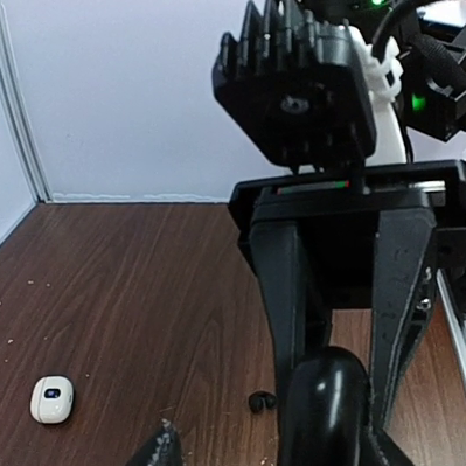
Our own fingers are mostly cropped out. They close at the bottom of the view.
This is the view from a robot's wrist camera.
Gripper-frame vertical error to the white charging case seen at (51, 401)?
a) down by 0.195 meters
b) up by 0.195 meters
a
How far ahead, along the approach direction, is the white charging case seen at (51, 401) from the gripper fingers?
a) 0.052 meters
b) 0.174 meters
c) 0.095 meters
b
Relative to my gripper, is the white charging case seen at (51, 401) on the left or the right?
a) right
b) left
b
